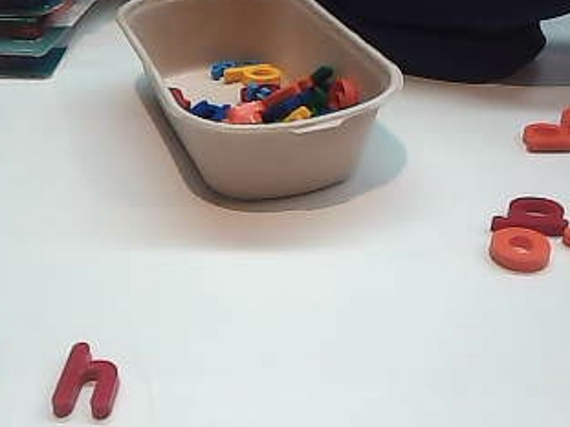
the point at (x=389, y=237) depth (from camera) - 37.5 cm
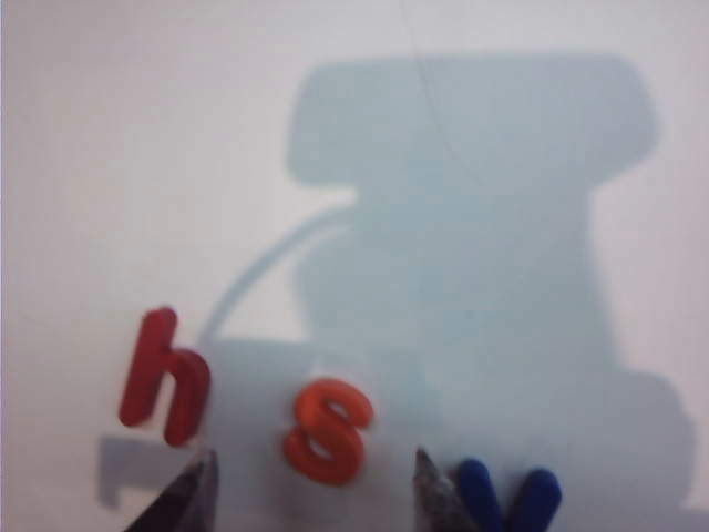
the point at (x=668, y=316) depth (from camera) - 10.9 cm
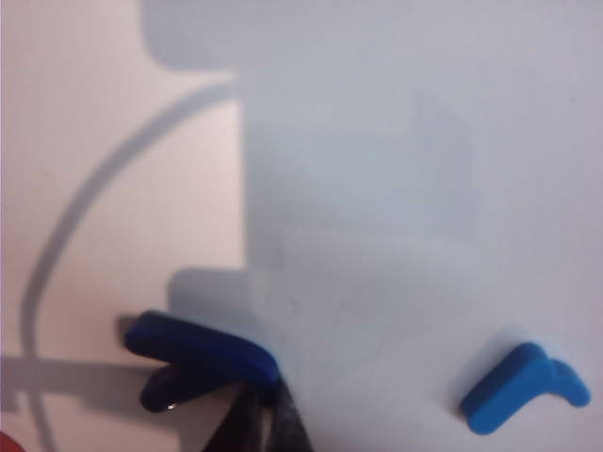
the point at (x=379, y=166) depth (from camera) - 8.2 cm
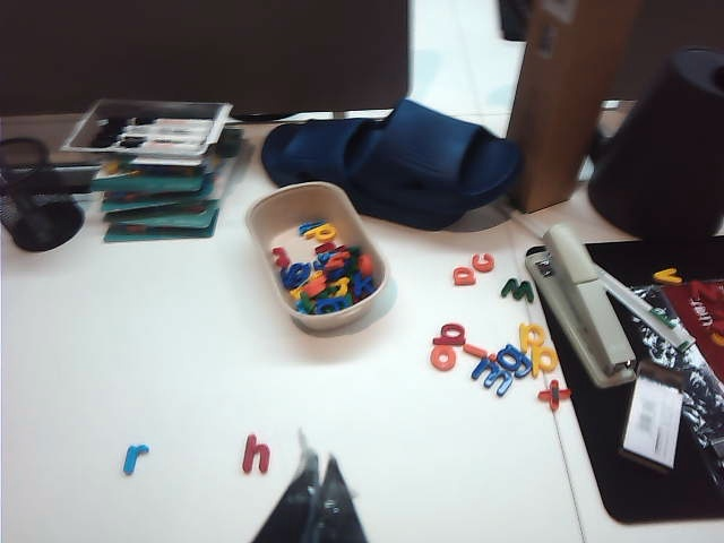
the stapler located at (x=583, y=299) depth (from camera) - 46.8 cm
